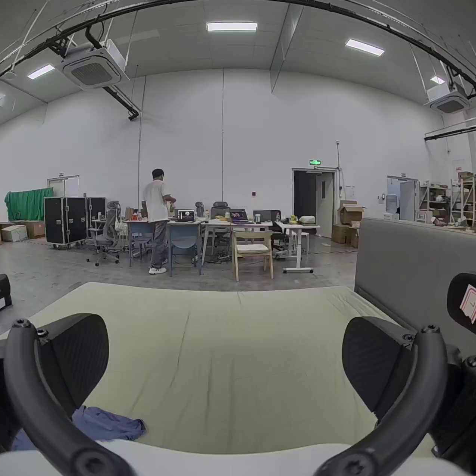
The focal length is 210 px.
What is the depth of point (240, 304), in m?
1.193
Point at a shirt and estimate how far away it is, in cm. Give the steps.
Location: (156, 190)
Endpoints: (155, 221), (157, 179)
Size in pixels = sqrt((157 - 155)**2 + (221 - 179)**2) = 42 px
Actual size ~ 68.0 cm
Depth = focal length * actual size / size in pixels = 210 * 68.0 / 42 = 340.0 cm
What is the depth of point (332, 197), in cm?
619.1
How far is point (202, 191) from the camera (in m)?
5.998
